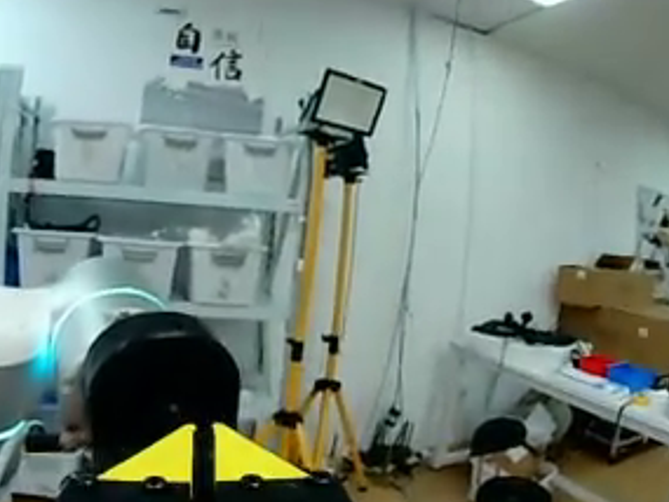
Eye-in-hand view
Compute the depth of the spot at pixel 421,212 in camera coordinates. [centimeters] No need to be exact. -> 275 centimeters.
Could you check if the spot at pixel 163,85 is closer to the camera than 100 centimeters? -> No.
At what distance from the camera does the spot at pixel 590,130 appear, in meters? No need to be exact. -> 3.40 meters.
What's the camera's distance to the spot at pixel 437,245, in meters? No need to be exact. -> 2.81 meters.
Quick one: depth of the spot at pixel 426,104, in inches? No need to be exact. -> 108 inches.
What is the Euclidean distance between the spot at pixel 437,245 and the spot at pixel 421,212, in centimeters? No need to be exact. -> 22 centimeters.
